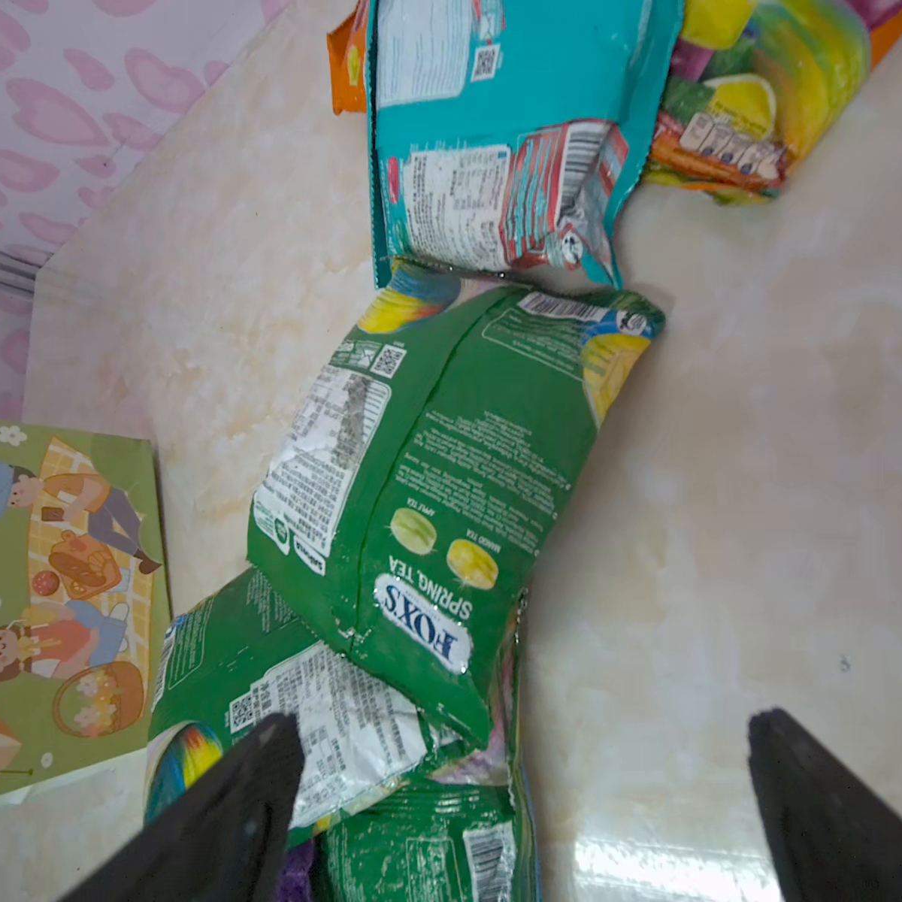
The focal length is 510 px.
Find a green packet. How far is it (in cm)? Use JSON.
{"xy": [416, 490], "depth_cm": 17.3}
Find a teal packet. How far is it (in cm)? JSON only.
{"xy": [512, 104], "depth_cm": 19.8}
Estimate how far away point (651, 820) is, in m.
0.177
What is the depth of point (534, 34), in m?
0.191
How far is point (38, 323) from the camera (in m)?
0.605
